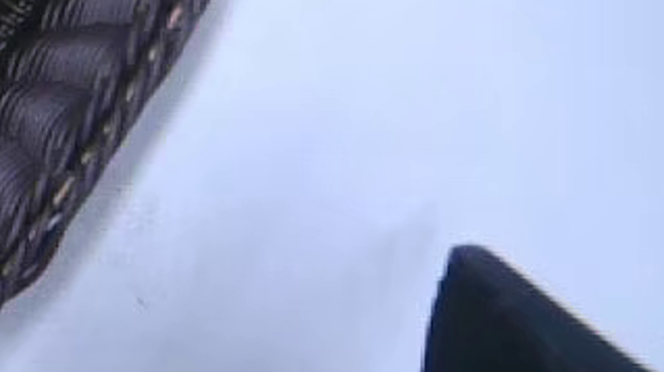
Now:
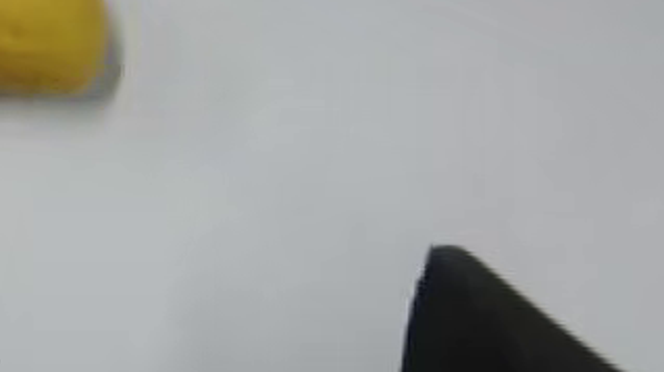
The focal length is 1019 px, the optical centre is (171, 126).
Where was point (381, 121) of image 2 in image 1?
out of view
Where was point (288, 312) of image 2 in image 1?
out of view
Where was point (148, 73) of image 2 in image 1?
out of view
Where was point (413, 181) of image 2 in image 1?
out of view
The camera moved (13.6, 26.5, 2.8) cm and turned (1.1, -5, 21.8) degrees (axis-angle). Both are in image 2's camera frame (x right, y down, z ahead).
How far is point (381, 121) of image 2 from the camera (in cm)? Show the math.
In image 1: out of view, so can't triangulate
Estimated depth ≈ 33.3 cm
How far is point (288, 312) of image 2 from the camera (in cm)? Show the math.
In image 1: out of view, so can't triangulate
Estimated depth ≈ 32.7 cm
